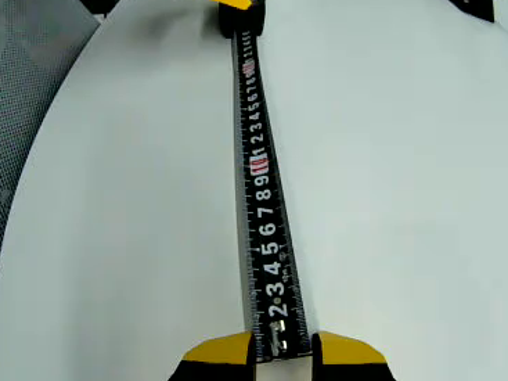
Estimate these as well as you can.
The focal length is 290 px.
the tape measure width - 23 millimeters
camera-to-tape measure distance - 118 millimeters
